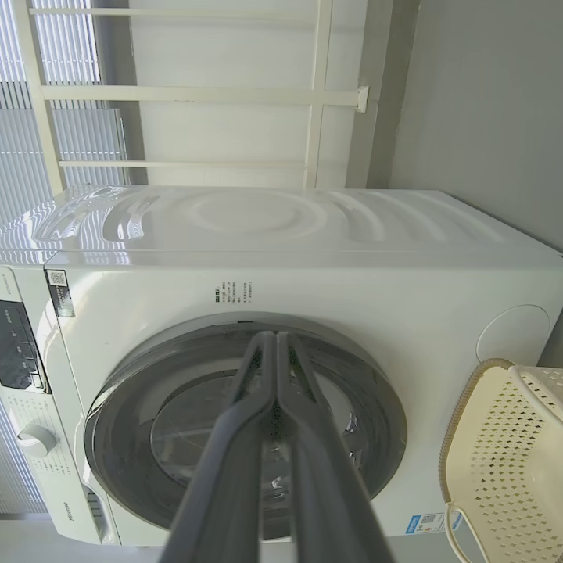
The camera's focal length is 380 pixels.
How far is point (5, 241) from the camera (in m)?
0.49
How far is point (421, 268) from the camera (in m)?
0.46
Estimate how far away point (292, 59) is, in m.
1.06
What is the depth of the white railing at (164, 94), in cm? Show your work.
Physical span ≈ 89.1 cm
Opposite edges: (30, 97), (367, 91)
Span in the image = √((367 - 30)² + (97 - 91)²) = 337 px
Depth = focal length · physical span / span in the image = 380 · 89.1 / 337 = 100.5 cm
